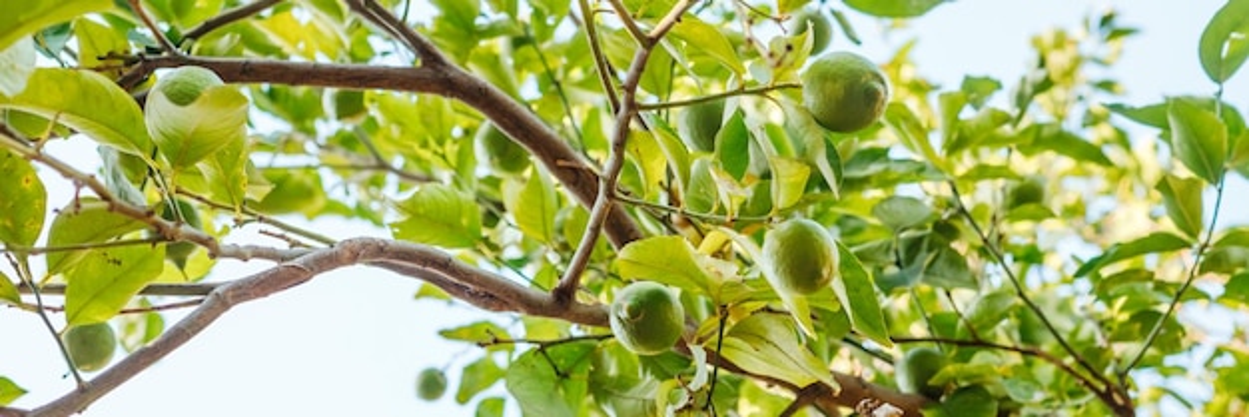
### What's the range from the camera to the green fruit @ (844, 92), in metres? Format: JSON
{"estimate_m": 1.04}

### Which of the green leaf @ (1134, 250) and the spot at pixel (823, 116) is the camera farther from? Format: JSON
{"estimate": "green leaf @ (1134, 250)"}

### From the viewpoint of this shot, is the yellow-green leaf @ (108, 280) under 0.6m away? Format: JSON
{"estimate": false}

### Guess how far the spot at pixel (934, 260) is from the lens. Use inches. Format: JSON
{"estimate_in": 60}

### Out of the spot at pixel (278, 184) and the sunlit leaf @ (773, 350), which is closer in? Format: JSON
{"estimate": "sunlit leaf @ (773, 350)"}

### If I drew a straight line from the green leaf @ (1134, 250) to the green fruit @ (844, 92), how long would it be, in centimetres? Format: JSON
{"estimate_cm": 45}

